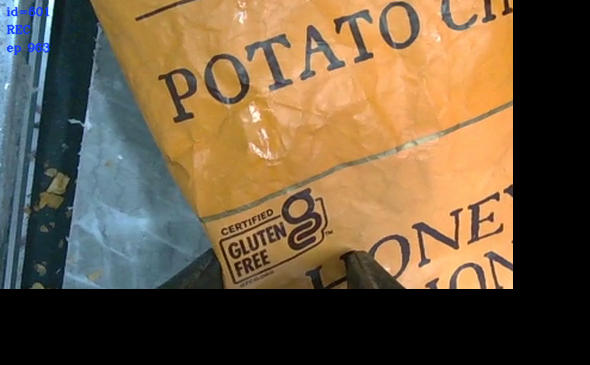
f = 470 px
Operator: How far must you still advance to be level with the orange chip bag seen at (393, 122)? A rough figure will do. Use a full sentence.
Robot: In the gripper's forward direction, the gap from the tips to the orange chip bag seen at (393, 122) measures 23 mm.
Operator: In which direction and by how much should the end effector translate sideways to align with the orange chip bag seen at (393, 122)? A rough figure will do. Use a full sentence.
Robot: Lining my fingers up with the orange chip bag seen at (393, 122) takes a sideways move of 28 mm to the right.
